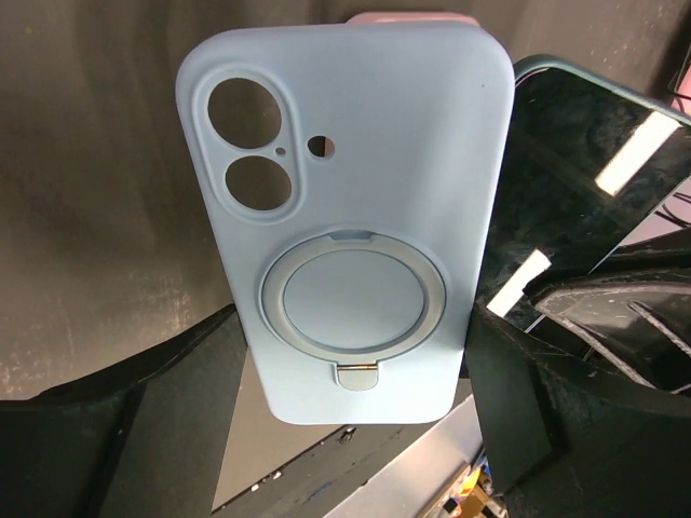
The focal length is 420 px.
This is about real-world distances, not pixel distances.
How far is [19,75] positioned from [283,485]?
281 mm

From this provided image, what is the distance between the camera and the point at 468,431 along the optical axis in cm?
63.9

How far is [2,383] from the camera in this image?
0.123 metres

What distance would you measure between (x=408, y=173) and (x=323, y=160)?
20 millimetres

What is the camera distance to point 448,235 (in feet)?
0.358

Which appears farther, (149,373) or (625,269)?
(625,269)

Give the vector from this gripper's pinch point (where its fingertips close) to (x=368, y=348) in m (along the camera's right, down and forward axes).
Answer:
(0.005, 0.009, -0.015)

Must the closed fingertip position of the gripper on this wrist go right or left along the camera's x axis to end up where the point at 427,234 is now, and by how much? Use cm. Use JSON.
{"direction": "right", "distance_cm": 1.9}

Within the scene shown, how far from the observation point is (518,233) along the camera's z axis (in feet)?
0.495

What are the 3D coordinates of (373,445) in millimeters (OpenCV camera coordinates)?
(19, 164, 371)

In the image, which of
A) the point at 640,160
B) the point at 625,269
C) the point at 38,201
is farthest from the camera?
the point at 625,269

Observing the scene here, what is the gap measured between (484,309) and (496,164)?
5.2cm

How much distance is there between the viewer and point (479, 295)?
169 mm

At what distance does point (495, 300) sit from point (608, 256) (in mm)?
44

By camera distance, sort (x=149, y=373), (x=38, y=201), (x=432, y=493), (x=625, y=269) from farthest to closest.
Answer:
(x=432, y=493), (x=625, y=269), (x=38, y=201), (x=149, y=373)

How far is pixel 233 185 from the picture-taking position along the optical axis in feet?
0.468

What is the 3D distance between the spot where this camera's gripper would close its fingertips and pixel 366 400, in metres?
0.032

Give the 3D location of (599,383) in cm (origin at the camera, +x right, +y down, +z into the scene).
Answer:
(4.7, 2.3, 7.9)

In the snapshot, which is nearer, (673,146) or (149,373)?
(149,373)

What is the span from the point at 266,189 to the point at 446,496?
769 millimetres

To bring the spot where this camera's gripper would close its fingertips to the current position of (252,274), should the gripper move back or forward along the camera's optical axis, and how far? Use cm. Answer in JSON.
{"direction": "back", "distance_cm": 3.2}

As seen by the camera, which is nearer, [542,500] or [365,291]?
[542,500]

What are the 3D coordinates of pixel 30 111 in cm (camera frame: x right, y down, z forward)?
(-7.4, -3.4, 9.6)

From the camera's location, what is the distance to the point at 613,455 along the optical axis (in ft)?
0.202

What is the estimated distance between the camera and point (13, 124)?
0.312 ft

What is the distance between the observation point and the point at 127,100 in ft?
0.356

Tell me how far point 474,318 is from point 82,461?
107 mm
